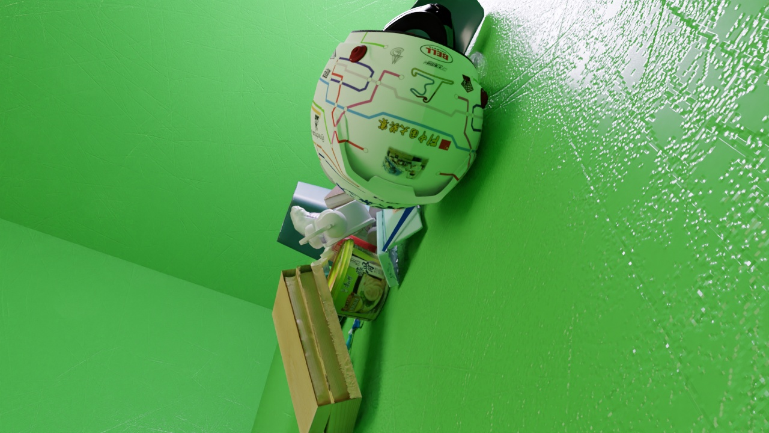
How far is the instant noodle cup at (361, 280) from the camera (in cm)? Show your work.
Opposite edges: (354, 240), (354, 318)
Actual span ~ 14.3 cm
Span in the image = 318 - 240 = 78 px
Focal length ~ 550 px
Depth = focal length * actual span / span in the image = 550 * 14.3 / 78 = 100.8 cm
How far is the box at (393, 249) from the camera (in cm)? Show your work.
Opposite edges: (395, 209), (396, 288)
Actual span ~ 13.7 cm
Span in the image = sqrt((396 - 395)**2 + (288 - 209)**2) = 79 px
Depth = focal length * actual span / span in the image = 550 * 13.7 / 79 = 95.4 cm
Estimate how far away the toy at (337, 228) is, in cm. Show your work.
Opposite edges: (293, 225), (375, 220)
Actual span ~ 18.1 cm
Span in the image = sqrt((375 - 293)**2 + (225 - 220)**2) = 82 px
Depth = focal length * actual span / span in the image = 550 * 18.1 / 82 = 121.4 cm
